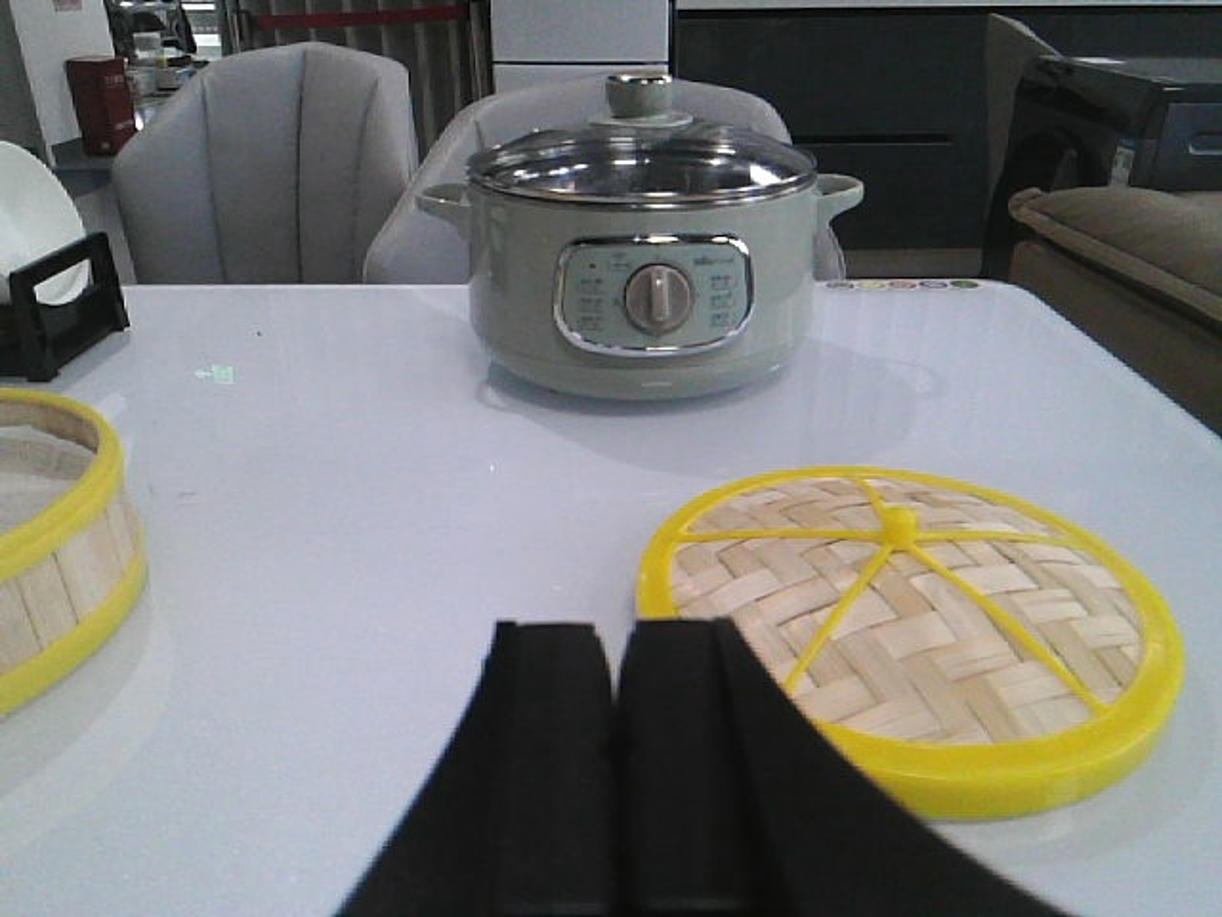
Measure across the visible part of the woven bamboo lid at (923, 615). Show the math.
Actual span ≈ 21.3 cm
Opposite edges: (738, 483), (1135, 766)
Apparent span = √((1135 − 738)² + (766 − 483)²) = 488 px
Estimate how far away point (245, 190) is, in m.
1.466
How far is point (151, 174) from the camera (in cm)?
141.6
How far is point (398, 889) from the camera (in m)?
0.069
